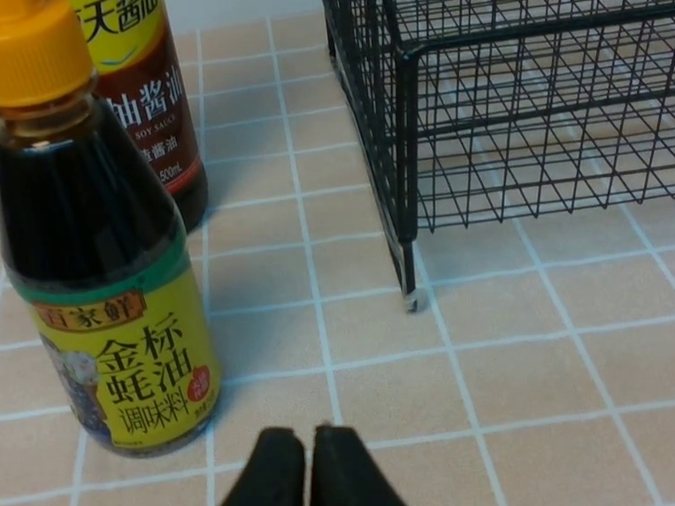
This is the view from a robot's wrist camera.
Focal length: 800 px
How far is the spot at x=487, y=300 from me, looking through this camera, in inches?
12.9
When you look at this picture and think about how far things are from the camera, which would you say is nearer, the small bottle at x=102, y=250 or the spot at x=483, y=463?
small bottle at x=102, y=250
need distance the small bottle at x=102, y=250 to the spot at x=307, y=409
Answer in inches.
4.2
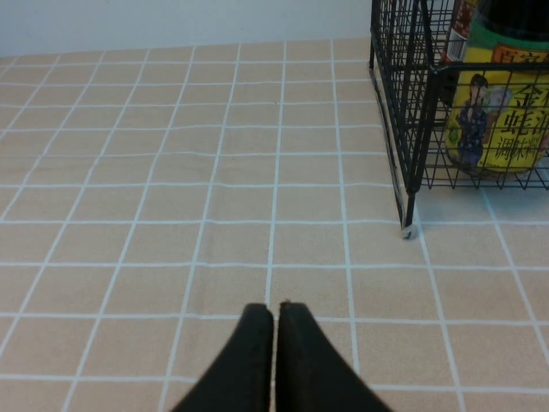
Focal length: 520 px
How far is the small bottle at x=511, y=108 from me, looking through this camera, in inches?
11.1
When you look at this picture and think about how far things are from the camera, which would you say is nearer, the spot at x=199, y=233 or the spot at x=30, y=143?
spot at x=199, y=233
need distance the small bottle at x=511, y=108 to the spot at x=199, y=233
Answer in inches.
7.6
